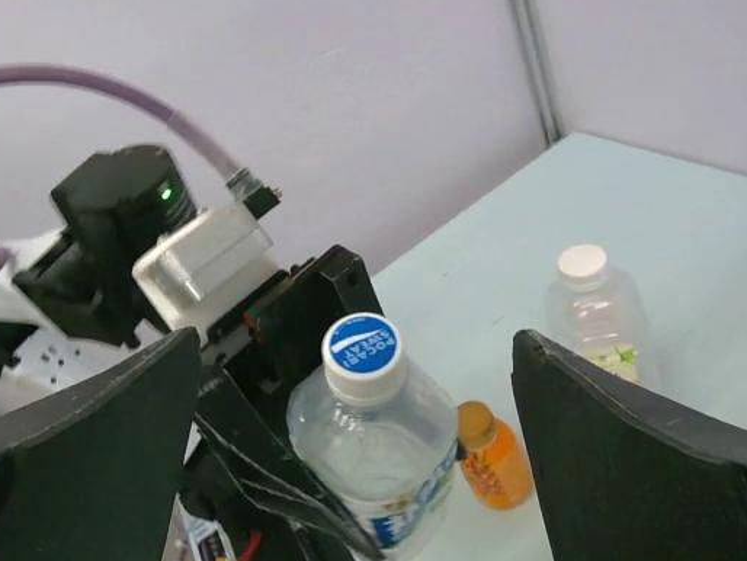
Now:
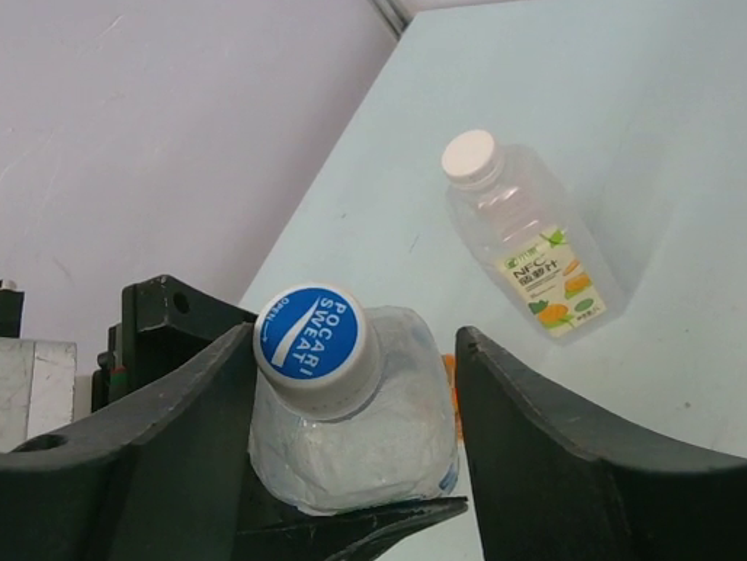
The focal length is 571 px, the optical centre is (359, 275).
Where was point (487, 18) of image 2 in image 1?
[633, 157]
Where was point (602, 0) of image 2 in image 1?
[742, 180]
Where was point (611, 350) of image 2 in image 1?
hidden
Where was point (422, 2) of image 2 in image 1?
[579, 124]
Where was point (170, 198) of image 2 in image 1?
[309, 204]
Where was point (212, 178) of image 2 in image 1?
[349, 201]
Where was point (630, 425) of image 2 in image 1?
on the gripper
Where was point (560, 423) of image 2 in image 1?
on the gripper
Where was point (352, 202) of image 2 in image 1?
[457, 266]
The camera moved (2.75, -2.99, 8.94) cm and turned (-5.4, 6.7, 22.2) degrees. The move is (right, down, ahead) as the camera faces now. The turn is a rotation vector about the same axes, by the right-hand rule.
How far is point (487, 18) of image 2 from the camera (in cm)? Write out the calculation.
In image 1: (633, 157)
Lens distortion: small
Without the rotation = (633, 157) rotated by (5.4, -6.7, -22.2) degrees = (490, 25)
Parallax in y = 25 - 18 = 7 px, too small to triangulate
Depth by eye ≈ 79.7 cm
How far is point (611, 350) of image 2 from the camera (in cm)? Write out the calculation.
In image 1: hidden, so can't triangulate
Depth by eye ≈ 48.7 cm
